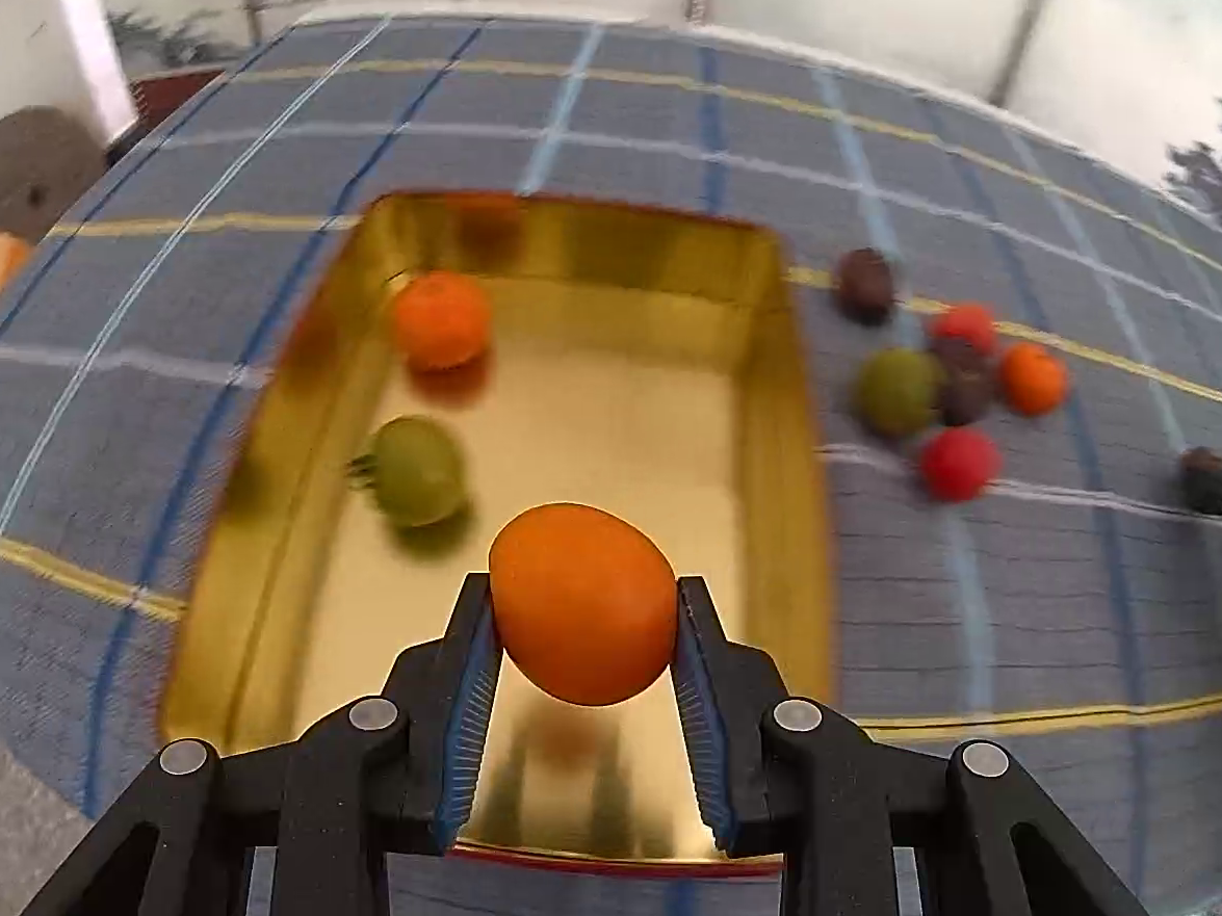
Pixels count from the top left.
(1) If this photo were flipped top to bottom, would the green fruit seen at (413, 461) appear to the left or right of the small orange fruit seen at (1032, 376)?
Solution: left
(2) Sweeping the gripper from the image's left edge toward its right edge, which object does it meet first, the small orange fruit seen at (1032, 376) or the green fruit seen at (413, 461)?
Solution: the green fruit
